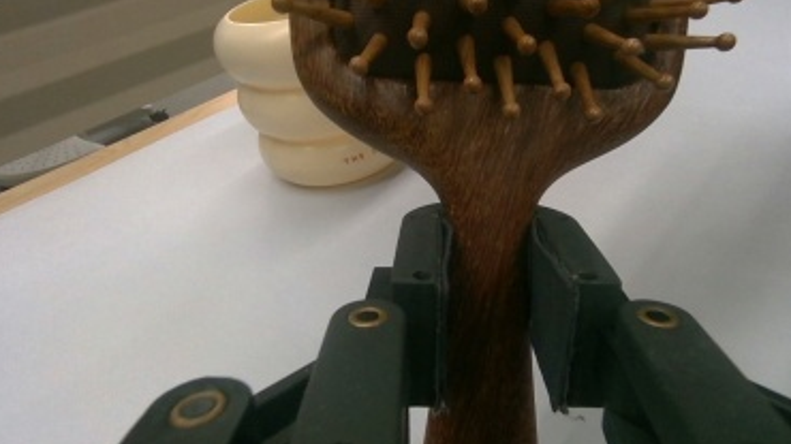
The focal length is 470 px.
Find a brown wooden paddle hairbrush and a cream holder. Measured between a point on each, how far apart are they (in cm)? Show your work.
Brown wooden paddle hairbrush: pixel (492, 67), depth ≈ 7.5 cm
Cream holder: pixel (313, 154), depth ≈ 27.0 cm
Gap in the image plane ≈ 8.3 cm
Depth gap = 27.0 − 7.5 = 19.5 cm
Total distance = √(gap in the image plane² + depth gap²) = √(8.3² + 19.5²) = 21.2 cm
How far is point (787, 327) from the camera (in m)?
0.172
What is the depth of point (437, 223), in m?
0.084
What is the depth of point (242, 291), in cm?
23.0
